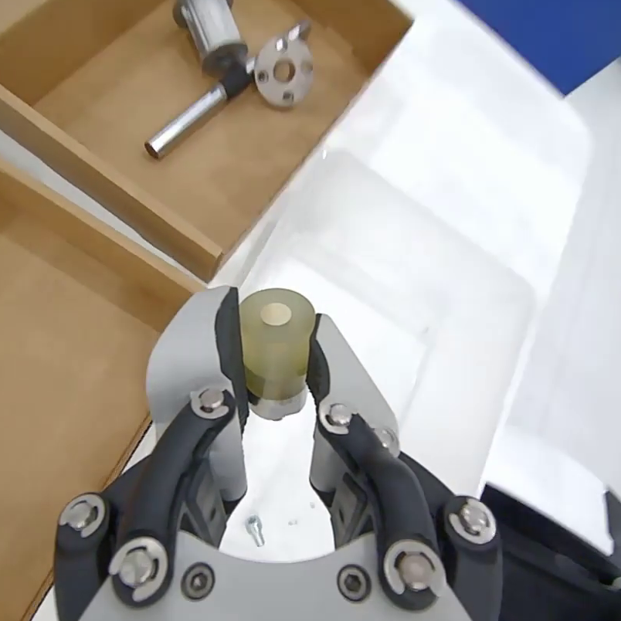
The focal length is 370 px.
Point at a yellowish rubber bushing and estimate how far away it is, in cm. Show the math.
Location: (275, 364)
Opposite edges: (277, 288), (277, 419)
Size in pixels = 419 − 288 = 131 px
Physical size ≈ 4.7 cm
Depth = focal length × physical size / size in pixels = 370 × 4.7 / 131 = 13.3 cm
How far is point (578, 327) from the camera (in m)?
1.260
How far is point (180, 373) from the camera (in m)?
0.100
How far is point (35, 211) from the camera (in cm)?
26.0
